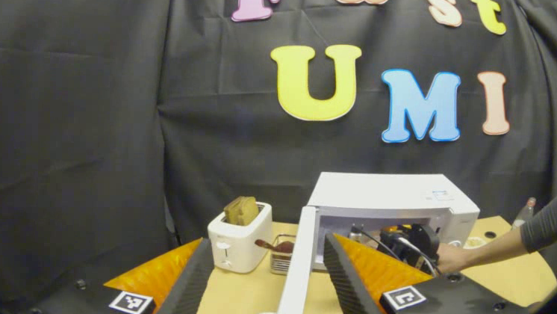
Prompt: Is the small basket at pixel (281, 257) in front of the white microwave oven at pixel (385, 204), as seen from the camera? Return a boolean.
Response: False

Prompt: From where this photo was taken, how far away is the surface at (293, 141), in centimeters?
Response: It's 90.4 cm away.

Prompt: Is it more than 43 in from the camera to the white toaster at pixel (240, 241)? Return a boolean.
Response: False

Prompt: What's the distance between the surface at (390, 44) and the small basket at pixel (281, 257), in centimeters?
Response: They're about 94.4 cm apart.

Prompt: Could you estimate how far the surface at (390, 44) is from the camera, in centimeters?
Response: I'd estimate 78.3 cm.

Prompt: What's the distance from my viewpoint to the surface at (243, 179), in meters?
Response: It's about 0.945 m away.

